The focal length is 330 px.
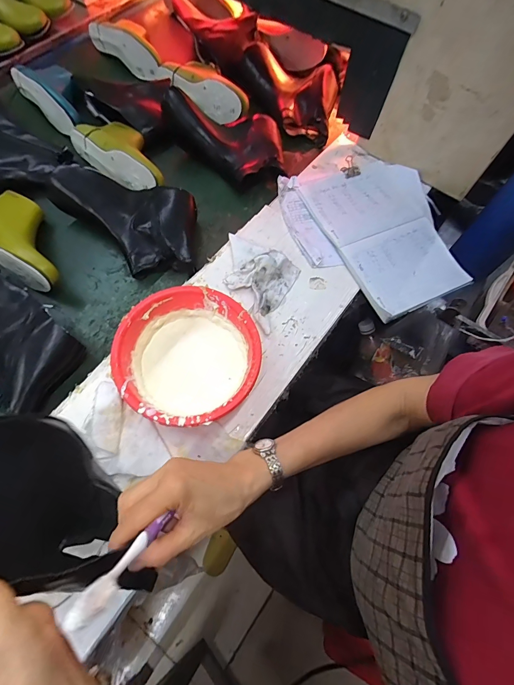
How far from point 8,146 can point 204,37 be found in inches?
20.40

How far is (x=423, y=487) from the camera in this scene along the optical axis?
0.246 m

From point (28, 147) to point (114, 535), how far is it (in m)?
0.736

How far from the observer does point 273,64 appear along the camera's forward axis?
2.538 ft

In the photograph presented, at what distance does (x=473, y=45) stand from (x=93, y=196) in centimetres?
65.9

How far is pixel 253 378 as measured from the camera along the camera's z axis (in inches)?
16.98

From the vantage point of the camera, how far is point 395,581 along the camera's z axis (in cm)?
23.6

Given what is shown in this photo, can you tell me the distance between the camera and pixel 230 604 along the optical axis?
1038mm

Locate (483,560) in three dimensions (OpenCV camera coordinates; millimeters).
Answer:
(140, 135, 204)

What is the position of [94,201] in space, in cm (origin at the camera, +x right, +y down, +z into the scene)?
(-29.6, -25.6, 59.9)

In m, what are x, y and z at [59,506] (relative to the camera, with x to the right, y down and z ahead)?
(-0.243, 0.202, 0.405)

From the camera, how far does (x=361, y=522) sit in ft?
1.187

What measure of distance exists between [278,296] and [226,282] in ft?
0.304

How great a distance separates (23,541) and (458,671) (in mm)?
427

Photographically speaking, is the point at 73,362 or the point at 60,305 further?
the point at 60,305

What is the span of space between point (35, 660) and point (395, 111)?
842 millimetres

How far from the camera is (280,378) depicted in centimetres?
50.8

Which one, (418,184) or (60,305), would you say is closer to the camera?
(60,305)

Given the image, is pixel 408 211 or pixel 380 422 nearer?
pixel 380 422

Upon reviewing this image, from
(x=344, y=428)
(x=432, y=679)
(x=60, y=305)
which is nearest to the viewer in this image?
(x=432, y=679)

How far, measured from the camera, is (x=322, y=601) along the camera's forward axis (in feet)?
1.433

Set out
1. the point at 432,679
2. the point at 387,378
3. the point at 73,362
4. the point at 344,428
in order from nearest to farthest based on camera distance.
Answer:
the point at 432,679
the point at 344,428
the point at 73,362
the point at 387,378

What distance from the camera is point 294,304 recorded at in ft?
1.826
